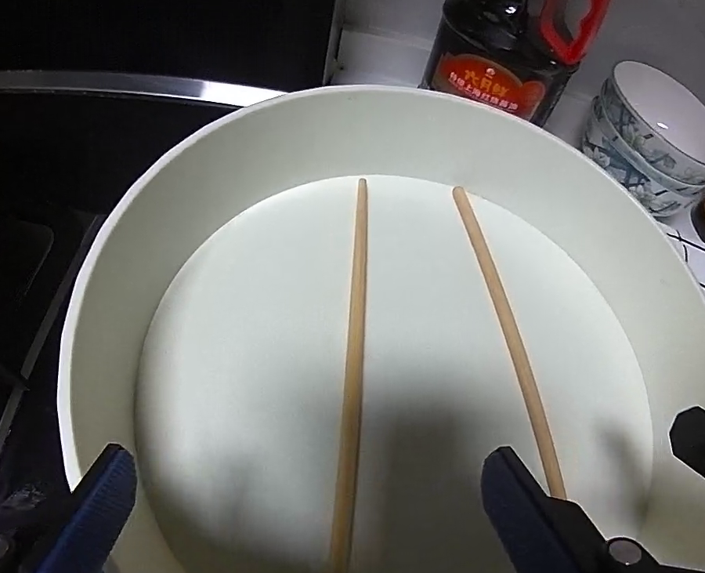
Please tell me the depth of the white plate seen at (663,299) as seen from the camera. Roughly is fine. ~23 cm
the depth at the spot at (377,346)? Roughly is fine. ~22 cm
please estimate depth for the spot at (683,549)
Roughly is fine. ~15 cm
